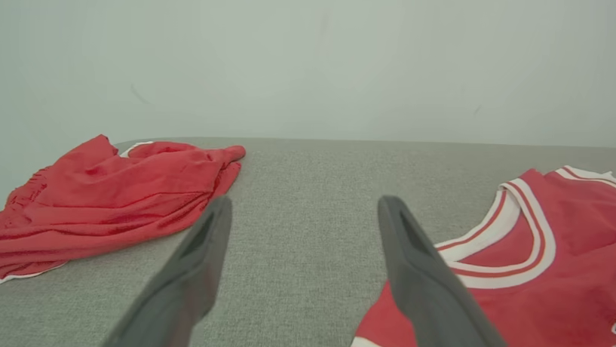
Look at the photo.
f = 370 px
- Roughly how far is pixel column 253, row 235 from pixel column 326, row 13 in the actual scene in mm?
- 413 mm
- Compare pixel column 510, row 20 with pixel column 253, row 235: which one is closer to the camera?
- pixel column 253, row 235
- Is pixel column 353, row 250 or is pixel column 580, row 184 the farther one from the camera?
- pixel column 580, row 184
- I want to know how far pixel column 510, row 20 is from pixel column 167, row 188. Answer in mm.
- 566 mm
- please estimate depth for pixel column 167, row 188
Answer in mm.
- 297 mm
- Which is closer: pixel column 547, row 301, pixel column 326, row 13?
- pixel column 547, row 301
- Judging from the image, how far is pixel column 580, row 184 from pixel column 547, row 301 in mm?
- 168 mm
